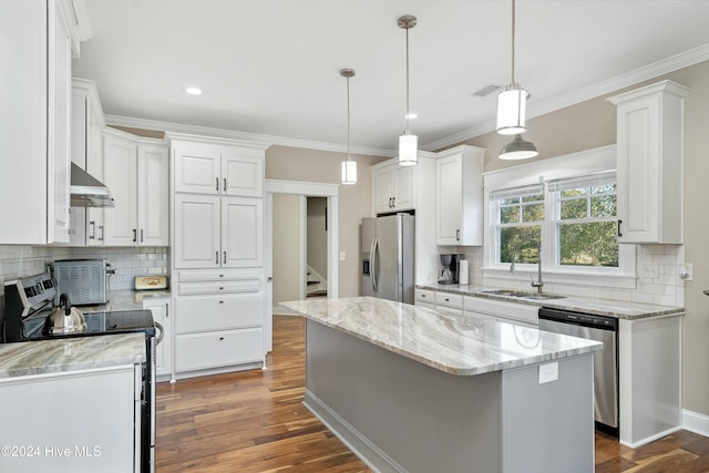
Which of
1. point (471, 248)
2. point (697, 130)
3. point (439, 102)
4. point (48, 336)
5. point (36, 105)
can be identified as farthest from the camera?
point (471, 248)

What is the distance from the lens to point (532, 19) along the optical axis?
2.56 m

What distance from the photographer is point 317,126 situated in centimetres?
479

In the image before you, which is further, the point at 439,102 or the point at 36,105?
the point at 439,102

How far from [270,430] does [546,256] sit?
2.90 meters

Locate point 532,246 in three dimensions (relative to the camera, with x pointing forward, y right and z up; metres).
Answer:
(4.31, 1.79, -0.10)

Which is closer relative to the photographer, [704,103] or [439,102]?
[704,103]

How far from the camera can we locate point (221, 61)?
313 cm

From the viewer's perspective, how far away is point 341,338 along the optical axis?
9.83 feet

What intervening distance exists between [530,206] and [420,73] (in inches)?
73.8

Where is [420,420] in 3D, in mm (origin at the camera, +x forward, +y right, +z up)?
(2191, 338, -942)

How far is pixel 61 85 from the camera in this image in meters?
1.69

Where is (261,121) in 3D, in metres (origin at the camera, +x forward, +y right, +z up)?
(4.58, -0.99, 1.23)

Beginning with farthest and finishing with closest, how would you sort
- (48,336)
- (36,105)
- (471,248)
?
(471,248) → (48,336) → (36,105)

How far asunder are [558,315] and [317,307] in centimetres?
180

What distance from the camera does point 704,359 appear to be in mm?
2973

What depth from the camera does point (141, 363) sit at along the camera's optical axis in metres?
1.78

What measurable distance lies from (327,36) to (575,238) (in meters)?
2.79

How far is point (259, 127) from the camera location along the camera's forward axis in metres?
4.83

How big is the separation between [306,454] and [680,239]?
2996 mm

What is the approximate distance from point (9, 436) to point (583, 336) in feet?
10.5

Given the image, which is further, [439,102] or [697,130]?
[439,102]

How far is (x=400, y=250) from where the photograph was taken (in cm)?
491
